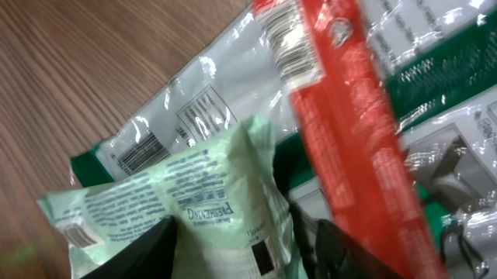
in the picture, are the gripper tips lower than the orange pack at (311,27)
yes

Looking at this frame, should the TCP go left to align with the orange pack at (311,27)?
no

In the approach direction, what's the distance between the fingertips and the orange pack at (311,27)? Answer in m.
0.020 m

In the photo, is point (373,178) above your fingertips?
yes

